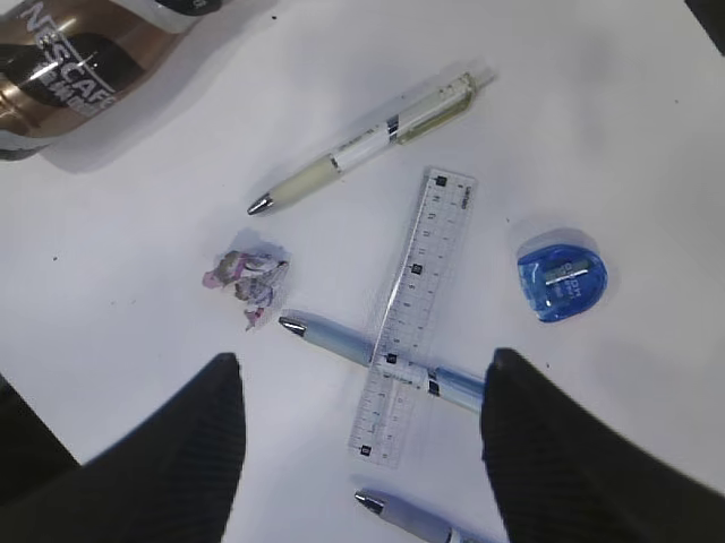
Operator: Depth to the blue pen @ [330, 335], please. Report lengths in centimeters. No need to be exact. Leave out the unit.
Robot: 30
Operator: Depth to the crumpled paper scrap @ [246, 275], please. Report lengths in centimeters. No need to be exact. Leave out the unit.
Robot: 29
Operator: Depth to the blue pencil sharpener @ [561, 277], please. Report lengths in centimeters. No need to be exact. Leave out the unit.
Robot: 29
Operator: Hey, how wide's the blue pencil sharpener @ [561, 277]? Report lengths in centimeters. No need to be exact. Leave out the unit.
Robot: 4
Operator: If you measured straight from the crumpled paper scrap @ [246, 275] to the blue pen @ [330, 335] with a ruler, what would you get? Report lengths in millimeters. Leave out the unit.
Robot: 56
